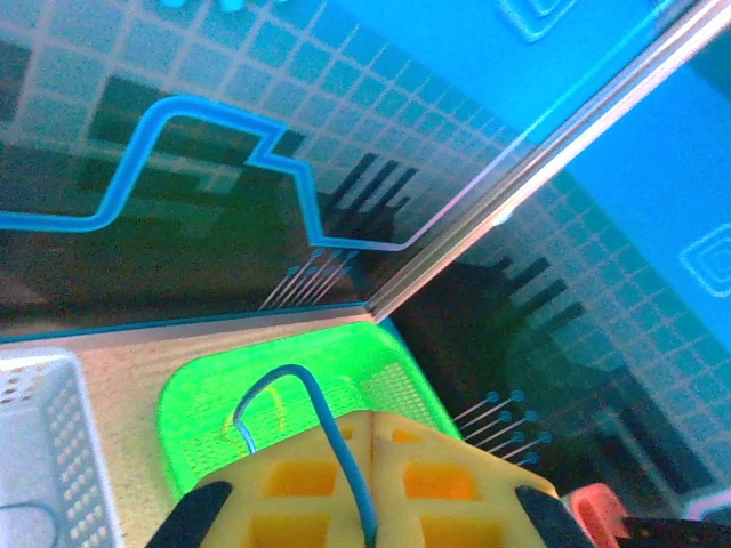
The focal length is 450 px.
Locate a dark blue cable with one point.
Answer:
(331, 438)

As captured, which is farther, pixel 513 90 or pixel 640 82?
pixel 640 82

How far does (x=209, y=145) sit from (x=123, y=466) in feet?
1.002

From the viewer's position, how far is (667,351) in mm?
599

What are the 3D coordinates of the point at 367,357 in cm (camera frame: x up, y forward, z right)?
(-12.3, 65.1, 0.3)

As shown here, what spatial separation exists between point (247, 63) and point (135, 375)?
13.46 inches

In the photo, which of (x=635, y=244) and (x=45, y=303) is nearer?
(x=45, y=303)

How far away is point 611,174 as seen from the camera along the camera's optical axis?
0.635 meters

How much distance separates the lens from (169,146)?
349 mm

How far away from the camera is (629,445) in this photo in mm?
629

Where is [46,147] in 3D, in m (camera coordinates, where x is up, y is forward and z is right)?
(0.085, 0.298, -0.216)

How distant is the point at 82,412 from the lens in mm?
344

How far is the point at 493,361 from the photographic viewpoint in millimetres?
754

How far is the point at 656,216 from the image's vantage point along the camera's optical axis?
60.3 centimetres

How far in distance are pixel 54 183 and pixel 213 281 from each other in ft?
0.774

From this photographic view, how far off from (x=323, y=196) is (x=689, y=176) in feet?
1.574

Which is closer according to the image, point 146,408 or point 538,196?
point 146,408

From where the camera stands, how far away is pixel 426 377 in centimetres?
83.5
